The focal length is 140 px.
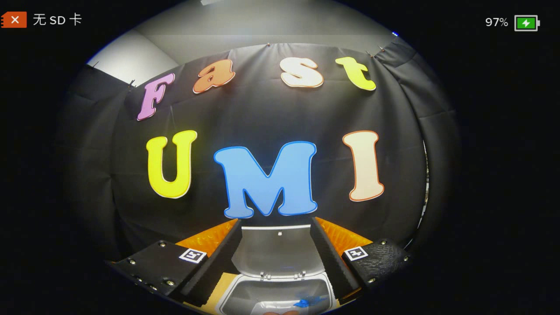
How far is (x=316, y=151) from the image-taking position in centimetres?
46.5

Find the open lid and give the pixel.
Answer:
(278, 253)

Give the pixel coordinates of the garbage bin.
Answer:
[275,297]

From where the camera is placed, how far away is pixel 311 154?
0.46 metres

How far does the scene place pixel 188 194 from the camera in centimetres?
43.5

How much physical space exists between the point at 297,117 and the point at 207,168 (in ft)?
1.25

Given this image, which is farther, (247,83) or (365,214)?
(247,83)

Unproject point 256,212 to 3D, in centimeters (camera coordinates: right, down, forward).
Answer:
(-7.5, 19.7, 44.1)

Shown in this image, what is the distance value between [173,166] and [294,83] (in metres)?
0.62

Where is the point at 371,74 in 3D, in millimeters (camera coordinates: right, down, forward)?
(503, -531, 486)

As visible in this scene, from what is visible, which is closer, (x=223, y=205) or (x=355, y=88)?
(x=223, y=205)

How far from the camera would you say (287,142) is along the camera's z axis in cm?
46.6

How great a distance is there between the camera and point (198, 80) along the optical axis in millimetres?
485

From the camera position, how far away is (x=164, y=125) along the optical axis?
45.5cm

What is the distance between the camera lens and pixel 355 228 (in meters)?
0.43

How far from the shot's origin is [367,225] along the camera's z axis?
0.43 metres

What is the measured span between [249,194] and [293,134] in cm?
27.0

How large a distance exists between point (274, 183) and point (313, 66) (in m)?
0.61
